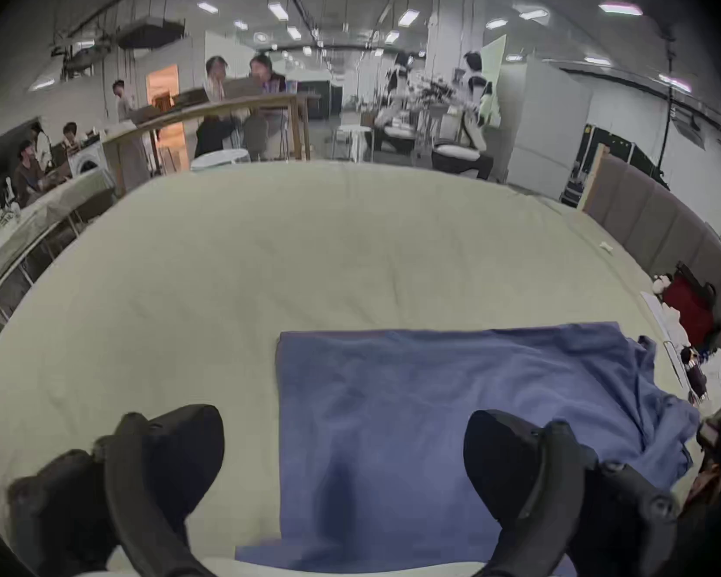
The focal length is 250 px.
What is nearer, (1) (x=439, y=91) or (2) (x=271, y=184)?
(2) (x=271, y=184)

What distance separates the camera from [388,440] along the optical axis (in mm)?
177

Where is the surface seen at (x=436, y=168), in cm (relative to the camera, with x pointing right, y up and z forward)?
(91.4, 142.0, 264.6)

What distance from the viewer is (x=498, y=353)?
24.6 cm

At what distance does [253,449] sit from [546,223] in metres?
0.85

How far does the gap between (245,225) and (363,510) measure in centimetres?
44.7

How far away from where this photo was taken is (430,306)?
0.978 feet

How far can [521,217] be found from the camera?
0.59 metres

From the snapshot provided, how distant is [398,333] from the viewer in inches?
10.27

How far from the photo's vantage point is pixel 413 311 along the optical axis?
28.9 cm

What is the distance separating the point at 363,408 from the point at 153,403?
0.20 meters

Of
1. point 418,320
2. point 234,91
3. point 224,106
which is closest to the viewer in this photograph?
point 418,320

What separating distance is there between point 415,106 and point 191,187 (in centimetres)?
347.7

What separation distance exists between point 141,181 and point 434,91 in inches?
126.54

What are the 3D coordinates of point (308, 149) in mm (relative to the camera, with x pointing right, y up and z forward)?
(-446, 1239, 1954)

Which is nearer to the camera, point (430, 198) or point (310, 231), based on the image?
point (310, 231)

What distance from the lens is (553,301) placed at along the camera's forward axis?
1.091ft

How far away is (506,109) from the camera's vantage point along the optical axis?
7.563 ft

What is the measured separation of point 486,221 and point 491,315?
321 mm

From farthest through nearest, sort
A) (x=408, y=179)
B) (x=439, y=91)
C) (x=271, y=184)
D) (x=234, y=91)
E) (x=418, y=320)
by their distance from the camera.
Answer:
(x=439, y=91), (x=234, y=91), (x=408, y=179), (x=271, y=184), (x=418, y=320)

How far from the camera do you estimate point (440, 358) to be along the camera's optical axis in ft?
0.78

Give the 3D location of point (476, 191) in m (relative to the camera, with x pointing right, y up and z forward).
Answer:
(0.366, 0.303, 0.691)

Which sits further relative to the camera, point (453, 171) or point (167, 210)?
point (453, 171)
